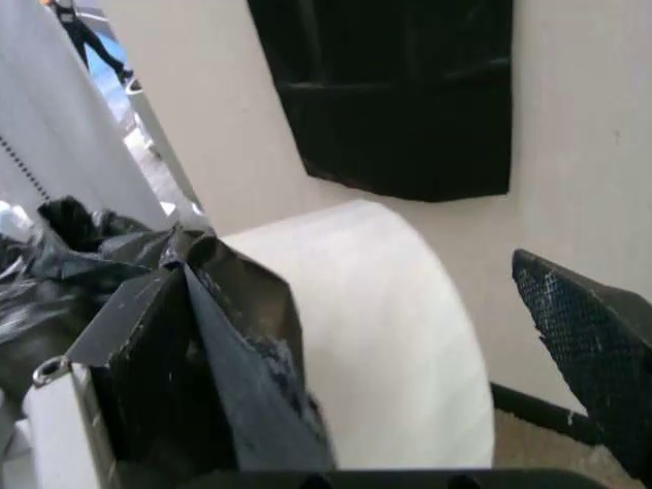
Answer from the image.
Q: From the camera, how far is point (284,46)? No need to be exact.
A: 43 cm.
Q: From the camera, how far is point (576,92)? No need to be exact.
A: 32 cm.
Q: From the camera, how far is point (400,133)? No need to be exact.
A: 40 cm.
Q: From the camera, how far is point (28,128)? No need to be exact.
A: 102 cm.
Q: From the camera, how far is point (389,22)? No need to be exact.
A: 34 cm.
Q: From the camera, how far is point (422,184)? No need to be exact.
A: 42 cm.
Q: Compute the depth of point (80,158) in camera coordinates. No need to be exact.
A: 114 cm.
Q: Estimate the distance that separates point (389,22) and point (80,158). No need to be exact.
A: 123 cm.
